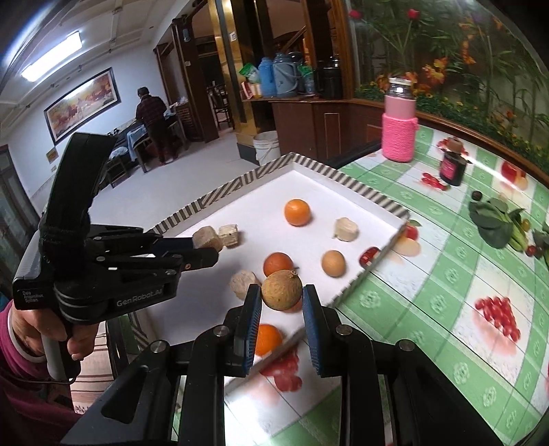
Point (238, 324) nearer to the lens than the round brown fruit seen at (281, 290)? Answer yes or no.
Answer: yes
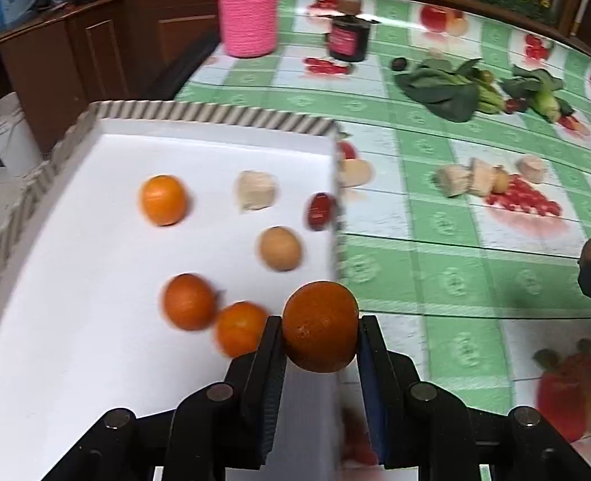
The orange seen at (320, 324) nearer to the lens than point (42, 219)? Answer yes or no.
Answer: yes
